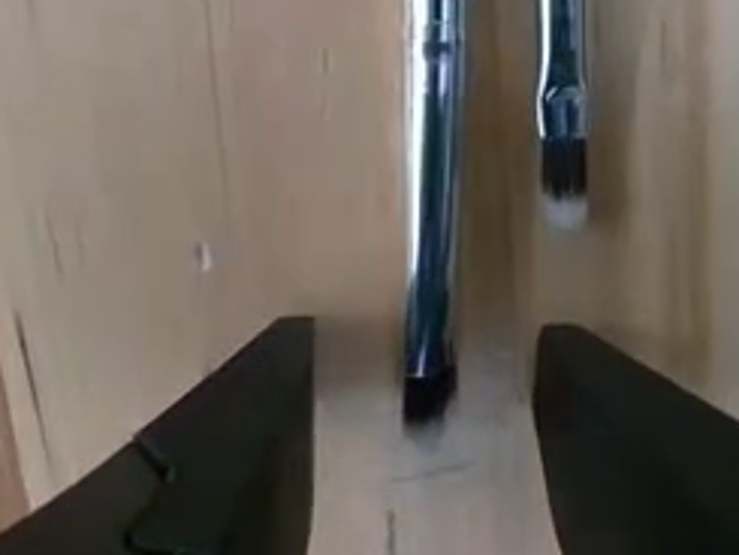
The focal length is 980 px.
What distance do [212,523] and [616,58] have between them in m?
0.058

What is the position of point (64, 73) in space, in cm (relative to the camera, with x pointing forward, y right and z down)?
(9.4, -3.0, -2.0)

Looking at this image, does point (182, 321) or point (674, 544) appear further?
point (182, 321)

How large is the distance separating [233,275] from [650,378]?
4.2cm

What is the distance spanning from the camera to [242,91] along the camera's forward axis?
0.309 feet

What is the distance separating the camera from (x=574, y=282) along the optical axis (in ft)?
0.332

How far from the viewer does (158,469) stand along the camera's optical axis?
72 mm

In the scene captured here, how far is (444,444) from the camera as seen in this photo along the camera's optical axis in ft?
0.353

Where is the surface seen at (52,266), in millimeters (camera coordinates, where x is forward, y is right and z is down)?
(100, -33, -1)

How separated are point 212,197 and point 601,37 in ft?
0.135

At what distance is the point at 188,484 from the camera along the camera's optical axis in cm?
7.0

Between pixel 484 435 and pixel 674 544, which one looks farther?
pixel 484 435

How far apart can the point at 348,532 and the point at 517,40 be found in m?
0.057

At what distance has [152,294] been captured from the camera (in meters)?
0.101

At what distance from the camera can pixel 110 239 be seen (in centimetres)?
9.9

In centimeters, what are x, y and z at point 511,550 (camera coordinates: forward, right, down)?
(11.2, 1.6, 3.0)

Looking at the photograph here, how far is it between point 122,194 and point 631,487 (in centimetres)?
5.5

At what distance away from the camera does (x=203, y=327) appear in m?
0.103

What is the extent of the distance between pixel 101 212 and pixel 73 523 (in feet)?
0.137

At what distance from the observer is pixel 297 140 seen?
9.6 cm
